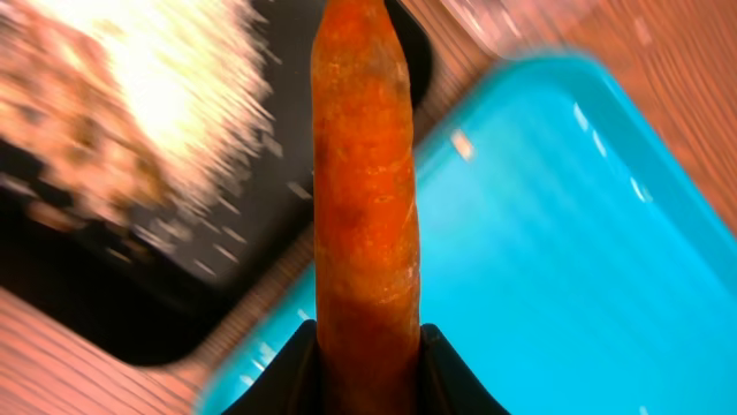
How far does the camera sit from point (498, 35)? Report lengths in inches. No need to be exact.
Depth: 8 inches.
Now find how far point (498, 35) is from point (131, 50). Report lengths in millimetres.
approx 173 millimetres
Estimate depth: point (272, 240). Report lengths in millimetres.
Roughly 195 millimetres from the viewpoint.
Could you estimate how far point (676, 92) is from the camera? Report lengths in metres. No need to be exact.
That's 0.22 metres.
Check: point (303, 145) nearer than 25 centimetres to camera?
yes
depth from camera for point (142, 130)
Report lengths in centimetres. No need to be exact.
About 17 centimetres.
